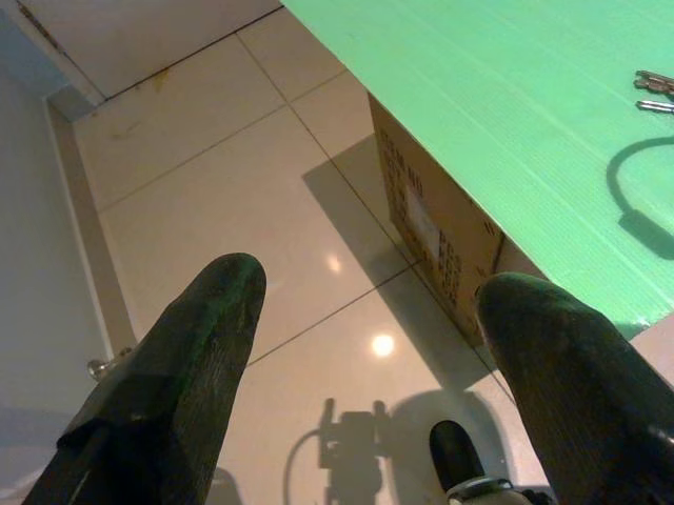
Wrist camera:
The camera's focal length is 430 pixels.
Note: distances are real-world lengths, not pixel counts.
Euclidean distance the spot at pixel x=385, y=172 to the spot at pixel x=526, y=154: 438 millimetres
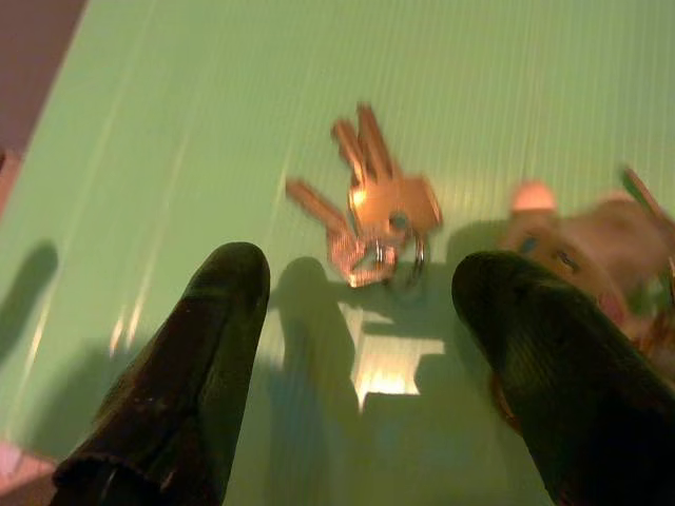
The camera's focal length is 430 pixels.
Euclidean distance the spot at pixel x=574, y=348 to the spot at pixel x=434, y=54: 104 millimetres
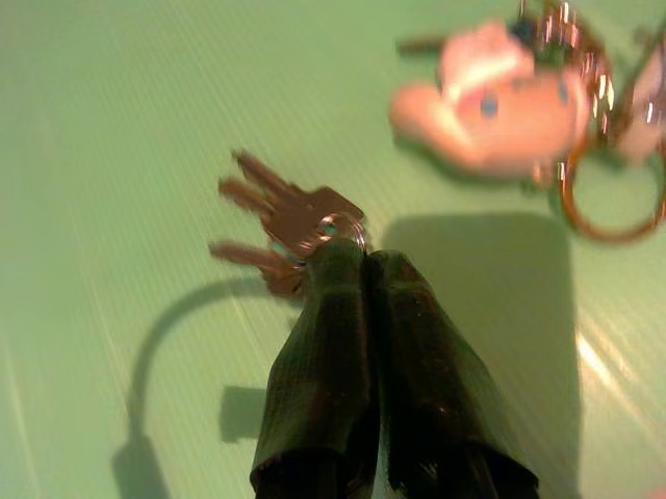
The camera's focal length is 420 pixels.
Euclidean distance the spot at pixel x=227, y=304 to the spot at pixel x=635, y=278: 118 millimetres
